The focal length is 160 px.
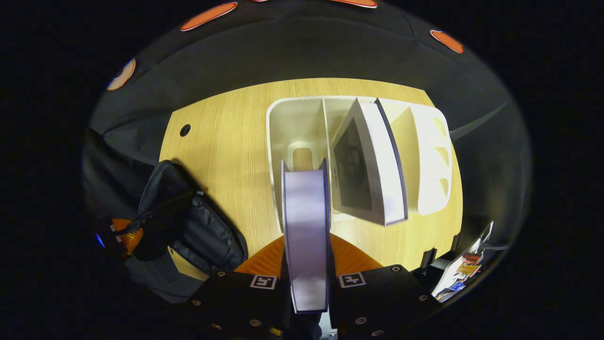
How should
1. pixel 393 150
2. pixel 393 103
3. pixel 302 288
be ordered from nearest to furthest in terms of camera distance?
pixel 302 288 → pixel 393 150 → pixel 393 103

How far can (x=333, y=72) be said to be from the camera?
0.370m

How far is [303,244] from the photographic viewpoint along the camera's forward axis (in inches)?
3.60

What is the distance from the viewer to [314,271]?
8.7 centimetres

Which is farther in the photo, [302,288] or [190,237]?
[190,237]

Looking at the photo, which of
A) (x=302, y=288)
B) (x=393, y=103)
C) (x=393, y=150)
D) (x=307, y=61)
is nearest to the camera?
(x=302, y=288)

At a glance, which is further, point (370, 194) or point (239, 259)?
point (239, 259)

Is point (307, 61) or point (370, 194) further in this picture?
point (307, 61)

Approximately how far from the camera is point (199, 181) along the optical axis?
0.383 m

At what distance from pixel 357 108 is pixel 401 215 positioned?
147 mm

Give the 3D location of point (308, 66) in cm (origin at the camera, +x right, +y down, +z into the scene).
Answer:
(1.7, -35.1, 32.9)

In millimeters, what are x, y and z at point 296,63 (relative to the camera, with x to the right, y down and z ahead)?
(-18, -347, 311)

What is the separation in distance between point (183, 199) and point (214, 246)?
0.571 ft

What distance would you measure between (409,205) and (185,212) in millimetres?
566

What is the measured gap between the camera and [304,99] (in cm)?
20.7

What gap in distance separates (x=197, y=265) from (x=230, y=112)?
1.942 ft

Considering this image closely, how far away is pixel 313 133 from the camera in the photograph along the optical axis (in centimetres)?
33.7

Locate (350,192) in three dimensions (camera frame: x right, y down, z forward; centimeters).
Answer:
(7.5, 3.3, 22.8)

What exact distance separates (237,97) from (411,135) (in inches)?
20.70

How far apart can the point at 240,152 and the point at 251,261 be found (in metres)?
0.361

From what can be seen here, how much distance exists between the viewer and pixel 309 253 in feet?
0.296

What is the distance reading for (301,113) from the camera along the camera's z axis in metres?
0.250

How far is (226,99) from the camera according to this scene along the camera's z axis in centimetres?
42.7
